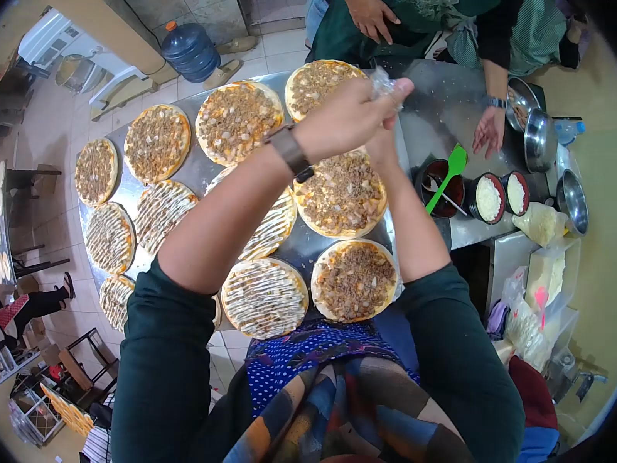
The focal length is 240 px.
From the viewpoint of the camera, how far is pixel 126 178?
47.8 centimetres

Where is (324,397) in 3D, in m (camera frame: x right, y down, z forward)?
(0.017, 0.152, 0.178)

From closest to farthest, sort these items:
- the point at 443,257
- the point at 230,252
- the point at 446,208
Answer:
the point at 230,252, the point at 443,257, the point at 446,208

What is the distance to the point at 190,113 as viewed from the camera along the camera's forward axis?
1.538ft

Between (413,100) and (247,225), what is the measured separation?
0.606 metres

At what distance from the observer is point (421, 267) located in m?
0.318

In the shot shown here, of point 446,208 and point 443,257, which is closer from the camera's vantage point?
point 443,257

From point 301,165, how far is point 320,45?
24.23 inches

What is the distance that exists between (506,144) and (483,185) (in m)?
0.291

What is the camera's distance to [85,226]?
47.1cm

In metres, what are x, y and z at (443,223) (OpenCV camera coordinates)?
(0.362, -0.021, 0.558)

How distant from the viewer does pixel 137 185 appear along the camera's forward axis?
0.481 metres

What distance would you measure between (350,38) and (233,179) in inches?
22.96

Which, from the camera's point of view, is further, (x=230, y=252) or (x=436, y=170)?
(x=436, y=170)

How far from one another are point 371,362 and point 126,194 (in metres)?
0.653

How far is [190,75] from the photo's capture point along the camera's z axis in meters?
1.084

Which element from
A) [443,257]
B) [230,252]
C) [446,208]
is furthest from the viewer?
[446,208]

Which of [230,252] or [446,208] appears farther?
[446,208]

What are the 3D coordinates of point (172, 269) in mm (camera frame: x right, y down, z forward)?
(-126, 36, 192)

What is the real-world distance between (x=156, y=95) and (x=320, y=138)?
5.363 ft

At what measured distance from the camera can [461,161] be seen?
0.482 metres

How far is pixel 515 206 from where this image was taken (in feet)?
1.686

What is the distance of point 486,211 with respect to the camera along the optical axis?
0.521 m
